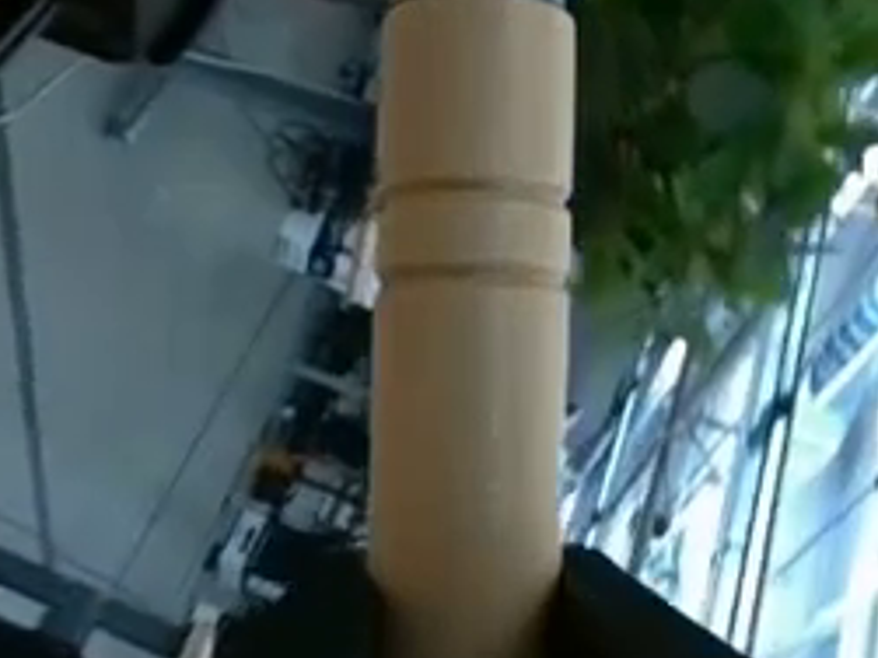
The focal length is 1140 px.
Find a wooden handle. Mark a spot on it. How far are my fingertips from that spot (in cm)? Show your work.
Where the fingertips would meet: at (449, 602), depth ≈ 10.9 cm
Wooden handle: at (477, 96), depth ≈ 8.9 cm
Ahead = object depth − fingertip depth = 8.9 − 10.9 = -2.0 cm
Right of the fingertips ≈ 0.0 cm
Down from the fingertips ≈ -4.3 cm
Distance = √(ahead² + right² + down²) = √((-2.0)² + 0.0² + (-4.3)²) = 4.7 cm
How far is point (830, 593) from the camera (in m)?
4.19
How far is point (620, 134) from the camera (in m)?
0.47
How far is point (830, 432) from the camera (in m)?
4.42
